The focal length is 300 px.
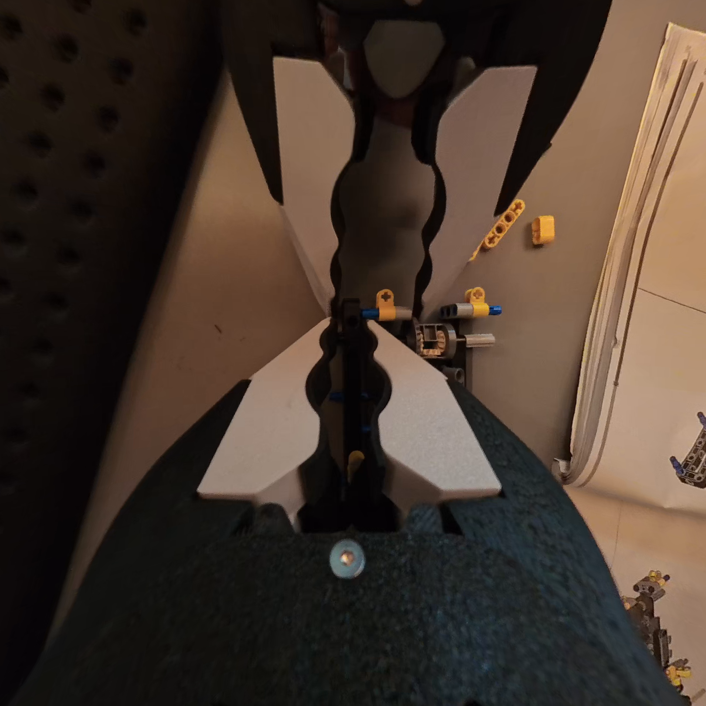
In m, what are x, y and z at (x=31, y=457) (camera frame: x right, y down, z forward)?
(-0.152, 0.050, 0.140)

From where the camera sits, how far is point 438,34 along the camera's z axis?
9.4cm

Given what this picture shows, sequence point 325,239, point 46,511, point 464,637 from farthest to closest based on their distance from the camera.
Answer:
point 46,511, point 325,239, point 464,637

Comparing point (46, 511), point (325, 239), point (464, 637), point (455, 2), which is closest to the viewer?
point (464, 637)

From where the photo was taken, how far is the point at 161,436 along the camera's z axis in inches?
6.43

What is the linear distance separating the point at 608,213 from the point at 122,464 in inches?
12.18

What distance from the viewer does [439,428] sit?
3.08 inches

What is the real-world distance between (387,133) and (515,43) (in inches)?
3.76

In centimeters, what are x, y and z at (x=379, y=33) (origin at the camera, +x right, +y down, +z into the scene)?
(0.9, -10.2, 9.6)

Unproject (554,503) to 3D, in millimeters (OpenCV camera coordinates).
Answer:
(42, 31, 61)

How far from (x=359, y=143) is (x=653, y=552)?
0.918ft

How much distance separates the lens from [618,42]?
16.8cm

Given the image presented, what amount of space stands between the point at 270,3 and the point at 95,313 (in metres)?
0.139

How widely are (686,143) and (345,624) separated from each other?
11.12 inches

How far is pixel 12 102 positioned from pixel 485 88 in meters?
0.194

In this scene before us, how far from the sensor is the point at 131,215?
0.460 feet

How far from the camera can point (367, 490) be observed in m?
0.142

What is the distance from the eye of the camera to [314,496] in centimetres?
7.5

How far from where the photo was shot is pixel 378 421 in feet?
0.263

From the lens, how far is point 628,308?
169mm

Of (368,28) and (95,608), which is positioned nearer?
(95,608)

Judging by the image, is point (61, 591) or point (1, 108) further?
point (61, 591)
